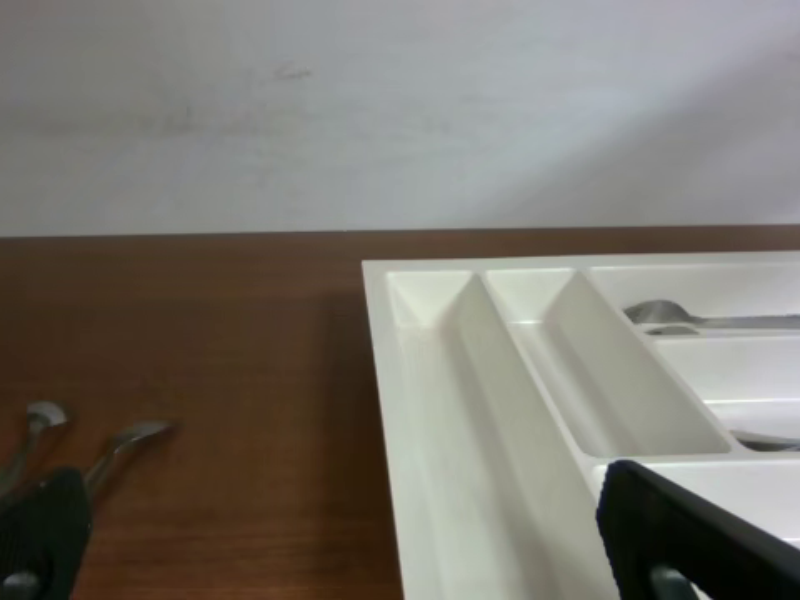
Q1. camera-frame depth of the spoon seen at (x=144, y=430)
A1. 14 in.

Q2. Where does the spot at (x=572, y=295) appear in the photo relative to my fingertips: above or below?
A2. Above.

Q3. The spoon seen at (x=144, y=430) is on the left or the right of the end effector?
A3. Left.

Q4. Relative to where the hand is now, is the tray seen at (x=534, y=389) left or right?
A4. Right.

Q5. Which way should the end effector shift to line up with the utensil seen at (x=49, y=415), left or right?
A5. Left.

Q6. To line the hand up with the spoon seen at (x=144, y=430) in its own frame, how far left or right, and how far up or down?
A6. Left by 5 in; down by 6 in.

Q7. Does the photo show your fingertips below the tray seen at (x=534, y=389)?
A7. Yes.

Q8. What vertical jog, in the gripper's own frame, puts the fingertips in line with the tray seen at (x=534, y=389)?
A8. Down by 4 in.

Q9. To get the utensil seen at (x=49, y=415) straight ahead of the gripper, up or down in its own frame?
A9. Down.

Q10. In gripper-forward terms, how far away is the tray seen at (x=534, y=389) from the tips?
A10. 7 in.

